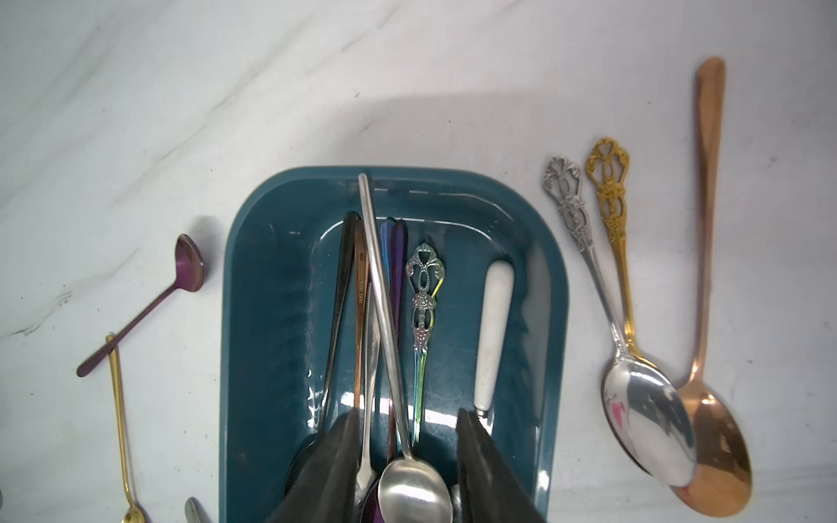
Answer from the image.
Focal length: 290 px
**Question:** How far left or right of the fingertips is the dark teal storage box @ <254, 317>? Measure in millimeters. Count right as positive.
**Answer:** -89

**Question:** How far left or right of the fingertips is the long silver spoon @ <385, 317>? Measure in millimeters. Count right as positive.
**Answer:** -13

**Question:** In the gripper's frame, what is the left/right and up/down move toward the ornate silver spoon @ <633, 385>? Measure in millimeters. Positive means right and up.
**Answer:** [+119, -36]

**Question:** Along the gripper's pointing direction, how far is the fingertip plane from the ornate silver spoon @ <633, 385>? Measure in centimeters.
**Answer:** 5.0

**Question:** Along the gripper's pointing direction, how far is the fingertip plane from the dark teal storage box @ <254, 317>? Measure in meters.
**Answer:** 0.074

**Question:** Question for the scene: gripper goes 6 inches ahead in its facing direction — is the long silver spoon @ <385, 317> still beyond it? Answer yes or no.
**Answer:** no

